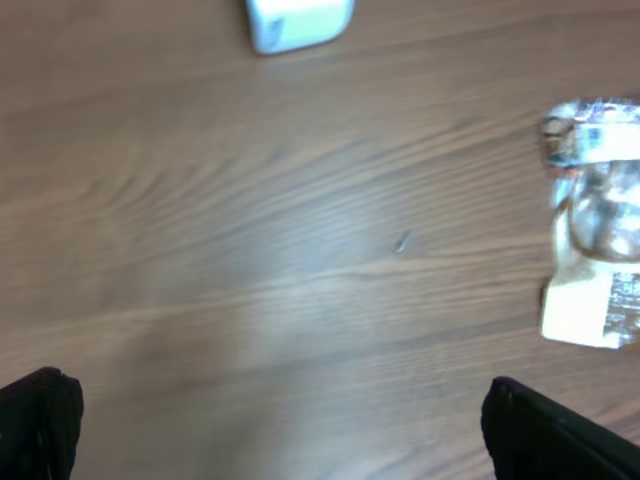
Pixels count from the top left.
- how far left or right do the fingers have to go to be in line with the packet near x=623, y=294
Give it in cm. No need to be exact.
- 29 cm to the right
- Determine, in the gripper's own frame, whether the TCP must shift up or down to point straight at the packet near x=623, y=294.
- down
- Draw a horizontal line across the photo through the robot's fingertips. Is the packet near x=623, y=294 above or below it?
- above
